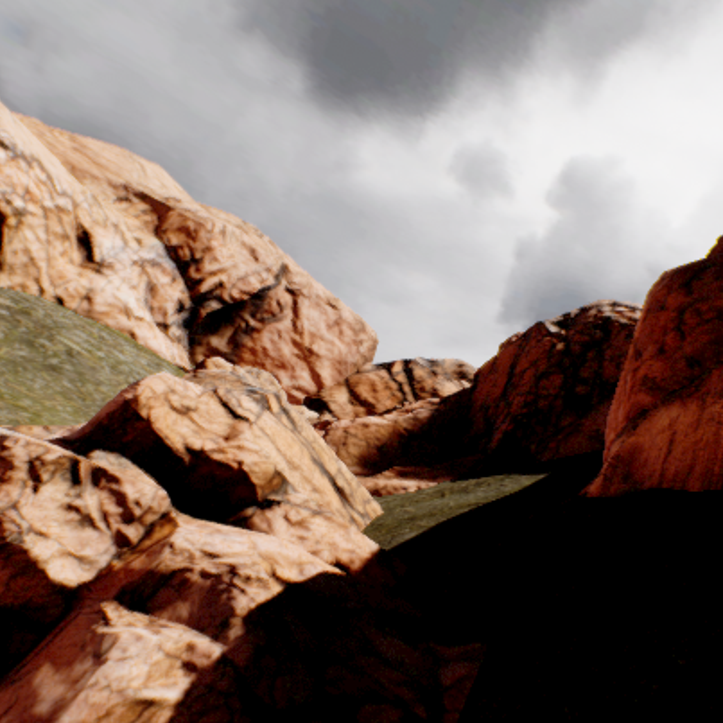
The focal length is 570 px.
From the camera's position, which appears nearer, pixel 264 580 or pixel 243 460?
pixel 264 580

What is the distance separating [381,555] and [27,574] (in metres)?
8.20

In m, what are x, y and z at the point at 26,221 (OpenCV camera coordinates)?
(-22.32, -9.12, 41.04)

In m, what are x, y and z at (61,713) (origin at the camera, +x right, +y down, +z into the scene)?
(-3.84, 4.55, 7.33)

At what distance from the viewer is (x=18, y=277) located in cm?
4124

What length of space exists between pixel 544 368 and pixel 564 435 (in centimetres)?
495

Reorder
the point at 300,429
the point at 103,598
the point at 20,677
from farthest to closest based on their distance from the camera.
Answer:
1. the point at 300,429
2. the point at 103,598
3. the point at 20,677

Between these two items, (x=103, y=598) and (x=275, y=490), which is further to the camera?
(x=275, y=490)

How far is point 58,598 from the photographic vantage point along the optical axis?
11616mm

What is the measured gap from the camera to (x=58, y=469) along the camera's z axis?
13865mm

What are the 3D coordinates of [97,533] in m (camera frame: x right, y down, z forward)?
(-5.94, 3.96, 13.17)

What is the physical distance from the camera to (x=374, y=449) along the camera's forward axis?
111 ft

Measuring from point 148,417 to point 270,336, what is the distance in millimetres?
47075

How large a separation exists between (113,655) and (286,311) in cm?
5684

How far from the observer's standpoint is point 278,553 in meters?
12.6

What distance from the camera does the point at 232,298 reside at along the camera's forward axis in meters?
59.3

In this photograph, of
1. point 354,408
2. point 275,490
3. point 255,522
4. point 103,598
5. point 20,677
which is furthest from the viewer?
point 354,408

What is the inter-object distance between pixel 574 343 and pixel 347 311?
39556 millimetres

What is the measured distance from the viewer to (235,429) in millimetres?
17970

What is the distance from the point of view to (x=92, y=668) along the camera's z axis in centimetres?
823

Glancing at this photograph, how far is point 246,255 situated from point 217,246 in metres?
3.43

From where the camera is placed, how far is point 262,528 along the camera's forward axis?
1579 cm

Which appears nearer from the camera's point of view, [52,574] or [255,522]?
[52,574]
